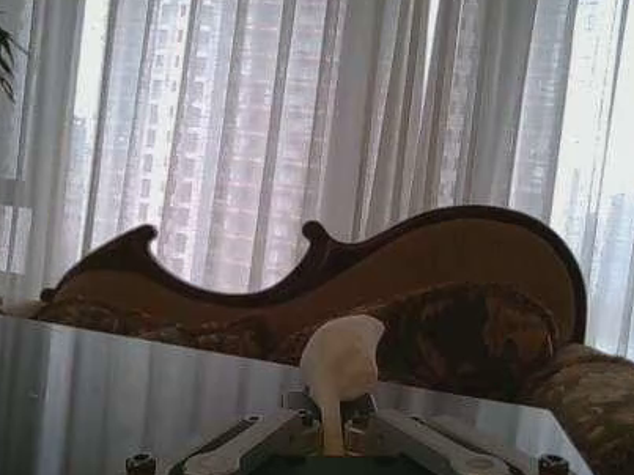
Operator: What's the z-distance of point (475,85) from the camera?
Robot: Around 2.45 m
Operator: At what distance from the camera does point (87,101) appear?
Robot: Around 2.69 m
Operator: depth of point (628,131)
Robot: Around 2.35 m
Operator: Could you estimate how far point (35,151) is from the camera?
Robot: Around 2.74 m
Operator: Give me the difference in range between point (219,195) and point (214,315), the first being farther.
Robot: Around 0.73 m
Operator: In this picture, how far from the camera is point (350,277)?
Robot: Around 1.86 m
